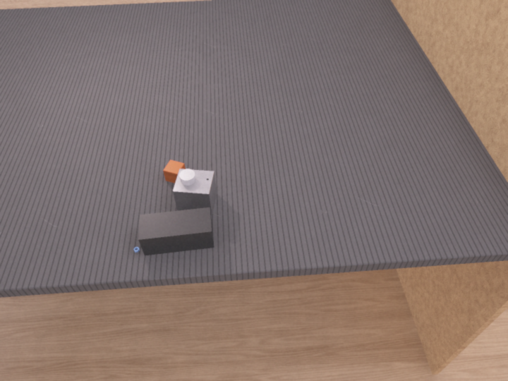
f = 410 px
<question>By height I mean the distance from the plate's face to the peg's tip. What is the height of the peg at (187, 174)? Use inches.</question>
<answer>0.6</answer>
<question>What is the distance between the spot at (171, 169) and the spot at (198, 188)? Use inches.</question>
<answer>4.8</answer>
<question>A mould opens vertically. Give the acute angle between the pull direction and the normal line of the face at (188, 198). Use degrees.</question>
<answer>90</answer>
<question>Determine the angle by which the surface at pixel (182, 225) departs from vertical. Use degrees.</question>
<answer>90</answer>
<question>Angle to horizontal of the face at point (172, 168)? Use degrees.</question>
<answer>1</answer>
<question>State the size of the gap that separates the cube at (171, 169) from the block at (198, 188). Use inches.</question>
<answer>0.9</answer>
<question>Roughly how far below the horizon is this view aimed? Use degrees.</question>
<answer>49</answer>
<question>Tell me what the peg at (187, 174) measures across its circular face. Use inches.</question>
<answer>1.3</answer>
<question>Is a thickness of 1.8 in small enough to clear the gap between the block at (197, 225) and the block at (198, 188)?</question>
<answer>nope</answer>
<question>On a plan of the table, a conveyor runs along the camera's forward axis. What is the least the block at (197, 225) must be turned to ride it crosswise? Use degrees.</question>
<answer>8</answer>
